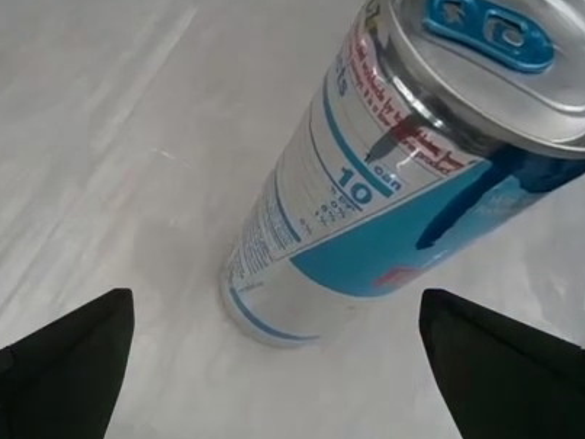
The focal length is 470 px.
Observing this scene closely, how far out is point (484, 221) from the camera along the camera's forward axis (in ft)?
0.34

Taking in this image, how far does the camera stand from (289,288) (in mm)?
142

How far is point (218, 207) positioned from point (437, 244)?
0.396 feet

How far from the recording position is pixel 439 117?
87 millimetres

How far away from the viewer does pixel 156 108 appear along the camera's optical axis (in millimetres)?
222

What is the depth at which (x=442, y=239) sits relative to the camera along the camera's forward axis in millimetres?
107

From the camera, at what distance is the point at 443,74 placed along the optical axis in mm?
86

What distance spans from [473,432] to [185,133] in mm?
175

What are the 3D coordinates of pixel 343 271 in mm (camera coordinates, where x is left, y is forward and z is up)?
(-13, 123, -13)

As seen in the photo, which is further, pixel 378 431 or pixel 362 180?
pixel 378 431

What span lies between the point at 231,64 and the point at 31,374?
21.7cm

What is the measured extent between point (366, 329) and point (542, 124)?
0.14 meters

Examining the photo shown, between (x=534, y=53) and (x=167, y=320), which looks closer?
(x=534, y=53)

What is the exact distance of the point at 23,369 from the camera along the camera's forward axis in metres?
0.06

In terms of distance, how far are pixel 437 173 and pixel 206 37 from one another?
19.9 cm

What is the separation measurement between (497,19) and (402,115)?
0.03 meters

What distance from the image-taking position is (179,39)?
0.25 m

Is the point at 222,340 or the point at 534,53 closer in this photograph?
the point at 534,53

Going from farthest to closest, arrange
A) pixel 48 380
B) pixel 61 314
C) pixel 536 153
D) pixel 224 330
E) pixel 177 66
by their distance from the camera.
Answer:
1. pixel 177 66
2. pixel 224 330
3. pixel 61 314
4. pixel 536 153
5. pixel 48 380

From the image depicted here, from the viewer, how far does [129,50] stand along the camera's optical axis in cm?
23.2

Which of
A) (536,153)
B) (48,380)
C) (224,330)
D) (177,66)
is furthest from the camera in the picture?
(177,66)

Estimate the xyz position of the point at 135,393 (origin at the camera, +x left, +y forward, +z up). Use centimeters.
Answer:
(5.7, 16.4, -6.3)

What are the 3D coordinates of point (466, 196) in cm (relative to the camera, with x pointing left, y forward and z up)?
(-3.3, 9.5, 0.4)
